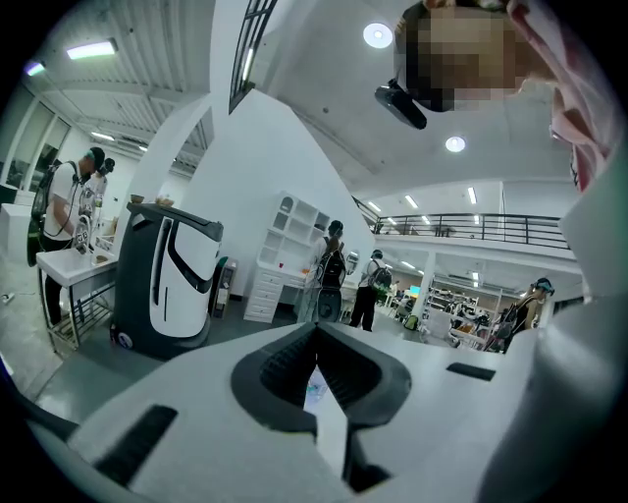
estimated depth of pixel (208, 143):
180.6 cm
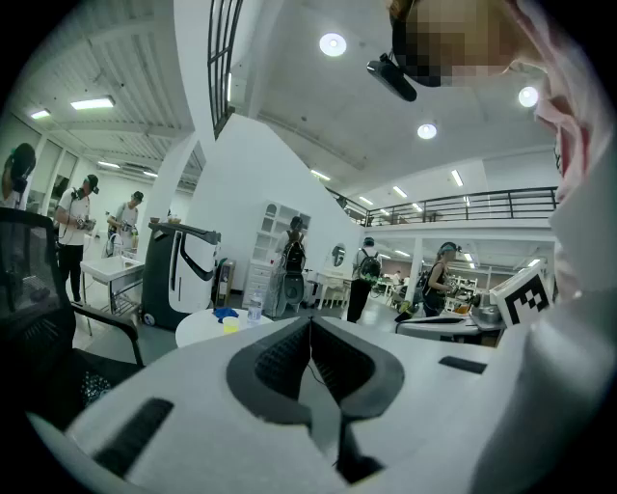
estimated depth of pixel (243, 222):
246.8 cm
